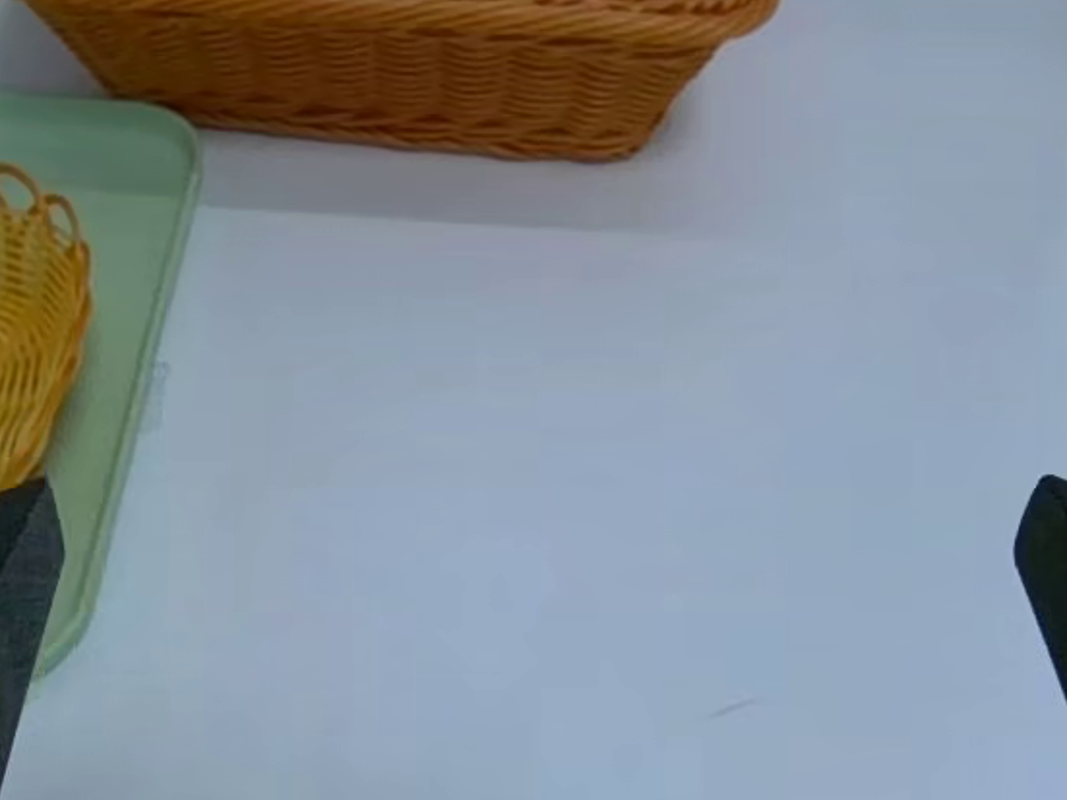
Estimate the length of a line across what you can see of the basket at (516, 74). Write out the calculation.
True size ≈ 25.9 cm
Edge pixels: (35, 13), (769, 13)
Size in pixels = 769 − 35 = 734 px
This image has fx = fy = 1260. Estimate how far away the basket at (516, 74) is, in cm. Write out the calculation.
Depth = focal length × true size ÷ size in pixels = 1260 × 25.9 ÷ 734 = 44.5 cm
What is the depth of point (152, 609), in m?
0.396
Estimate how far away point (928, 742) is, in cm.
37.8
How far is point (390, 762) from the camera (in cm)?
37.0
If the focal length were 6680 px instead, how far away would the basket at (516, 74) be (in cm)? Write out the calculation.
Depth = focal length × true size ÷ size in pixels = 6680 × 25.9 ÷ 734 = 235.7 cm
